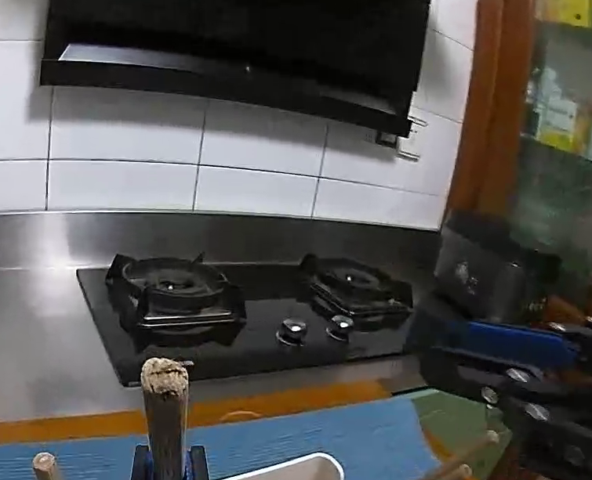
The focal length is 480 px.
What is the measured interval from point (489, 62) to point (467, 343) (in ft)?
4.634

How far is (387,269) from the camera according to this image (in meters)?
1.401

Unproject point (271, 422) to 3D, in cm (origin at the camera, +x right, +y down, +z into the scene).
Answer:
(-2.3, 20.3, 51.6)

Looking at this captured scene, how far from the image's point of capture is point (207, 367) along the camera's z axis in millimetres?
685

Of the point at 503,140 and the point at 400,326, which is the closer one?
the point at 400,326

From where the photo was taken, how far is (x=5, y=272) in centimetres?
84.0

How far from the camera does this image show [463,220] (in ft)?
3.912

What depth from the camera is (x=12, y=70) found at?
0.782 metres

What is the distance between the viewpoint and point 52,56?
0.773m

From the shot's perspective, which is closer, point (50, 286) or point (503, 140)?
point (50, 286)

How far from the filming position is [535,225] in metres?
1.336

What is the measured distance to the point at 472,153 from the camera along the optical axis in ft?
4.753

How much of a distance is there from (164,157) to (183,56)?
0.227m

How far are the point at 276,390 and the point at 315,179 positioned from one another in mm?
683

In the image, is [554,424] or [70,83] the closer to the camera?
[554,424]

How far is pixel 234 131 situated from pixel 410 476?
0.817 m

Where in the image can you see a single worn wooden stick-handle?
(162, 427)

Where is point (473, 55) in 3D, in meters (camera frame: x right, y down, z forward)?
(0.588, -0.598, 1.402)
